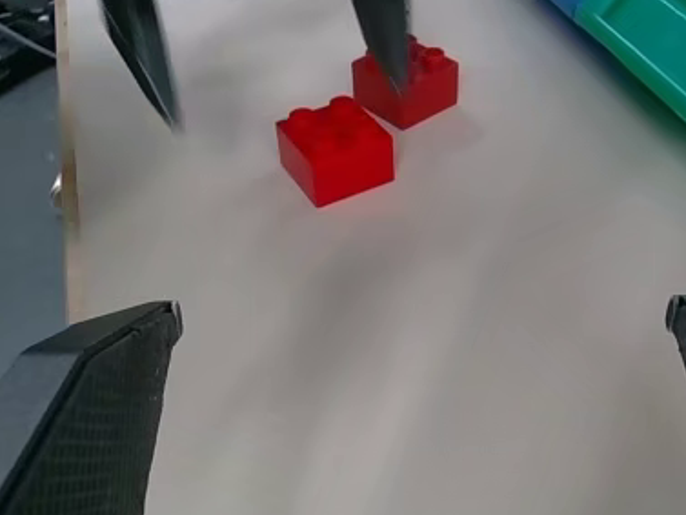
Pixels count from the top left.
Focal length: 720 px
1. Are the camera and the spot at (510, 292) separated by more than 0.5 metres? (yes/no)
No
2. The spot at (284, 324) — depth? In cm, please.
About 22.5 centimetres
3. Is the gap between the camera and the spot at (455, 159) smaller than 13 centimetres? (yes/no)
No
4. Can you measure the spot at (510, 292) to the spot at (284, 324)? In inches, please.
About 2.8 inches
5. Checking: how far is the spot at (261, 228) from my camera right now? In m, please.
About 0.261 metres
